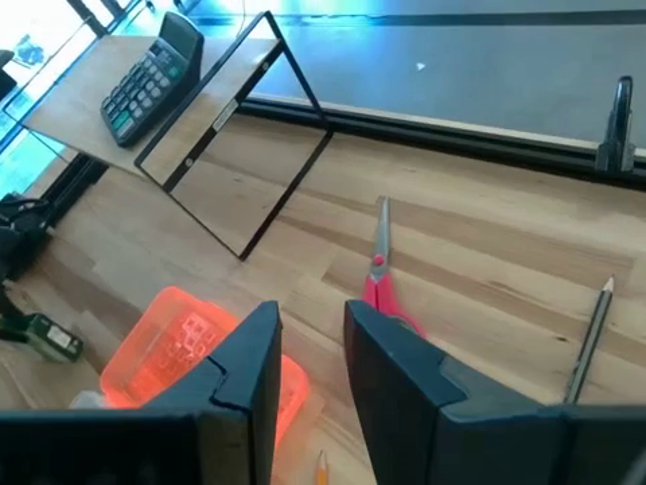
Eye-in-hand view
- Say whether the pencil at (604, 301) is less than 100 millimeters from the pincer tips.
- no
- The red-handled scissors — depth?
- approx. 404 millimeters
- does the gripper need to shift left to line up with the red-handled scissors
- no
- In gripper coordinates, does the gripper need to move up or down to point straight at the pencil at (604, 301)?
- down
